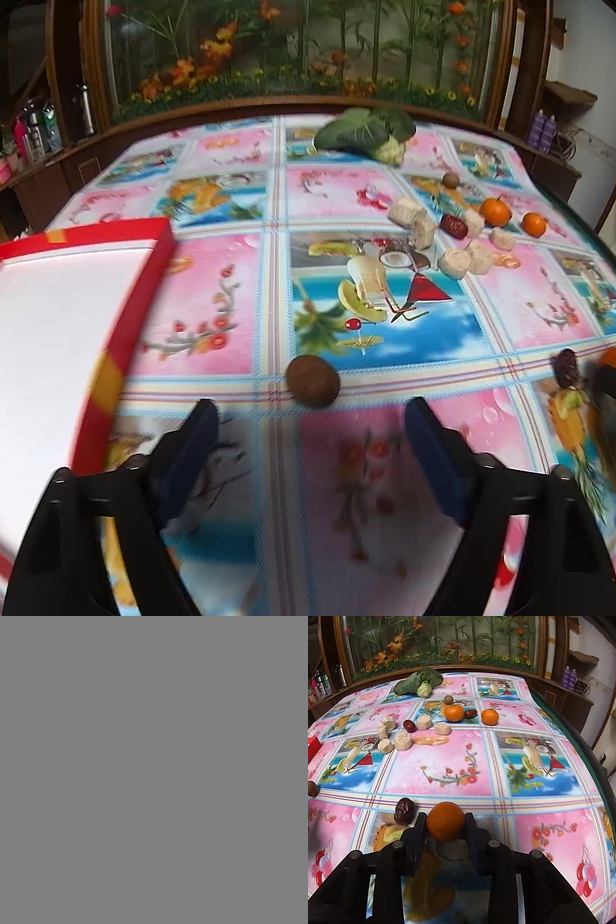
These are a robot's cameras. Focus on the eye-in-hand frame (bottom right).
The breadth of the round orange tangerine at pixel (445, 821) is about 2.8 cm.
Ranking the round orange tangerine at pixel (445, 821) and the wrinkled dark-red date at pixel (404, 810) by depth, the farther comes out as the wrinkled dark-red date.
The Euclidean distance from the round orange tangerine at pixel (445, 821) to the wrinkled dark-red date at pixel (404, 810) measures 4.9 cm.
